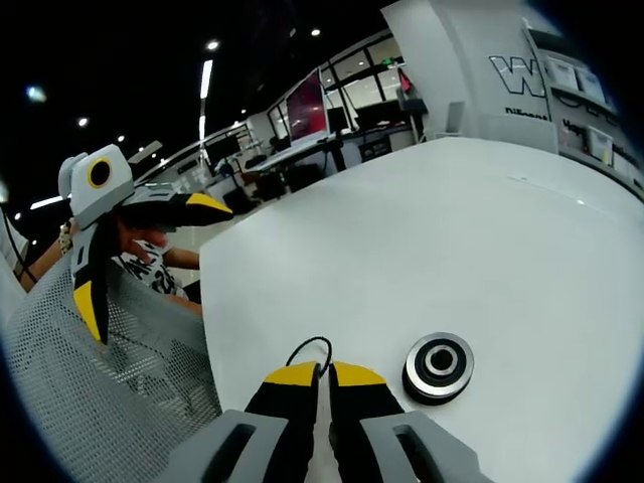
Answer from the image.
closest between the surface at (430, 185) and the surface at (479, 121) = the surface at (430, 185)
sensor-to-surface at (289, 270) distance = 25.1 cm
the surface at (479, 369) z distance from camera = 9.4 cm
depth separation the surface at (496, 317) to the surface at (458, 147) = 46.1 cm
